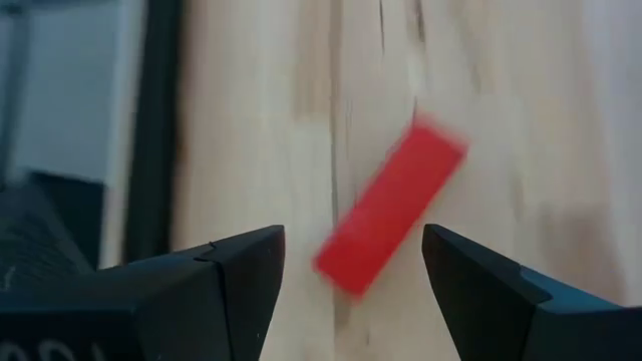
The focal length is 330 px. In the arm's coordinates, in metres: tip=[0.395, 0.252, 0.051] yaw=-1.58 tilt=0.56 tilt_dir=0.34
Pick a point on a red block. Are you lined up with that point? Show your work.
Red block: at (364, 241)
Going straight down, the gripper lands at: (366, 240)
Gap right in the picture ≈ -0.001 m
Gap up in the picture ≈ -0.001 m
Picture right, in the arm's axes = (cos(yaw), sin(yaw)) = (cos(-1.58), sin(-1.58)) = (-0.009, -1.000)
Picture up, in the arm's axes = (-sin(yaw), cos(yaw)) = (1.000, -0.009)
Move = gap right · picture right + gap up · picture up = -0.001 · (-0.009, -1.000) + (-0.001) · (1.000, -0.009) = (-0.001, 0.001) m
Goal = tip + move = (0.395, 0.252) + (-0.001, 0.001) = (0.394, 0.253) m
Distance to move = √((-0.001)² + 0.001²) = 0.001 m
Lined up (within 0.02 m)? 0.001 < 0.02, so yes
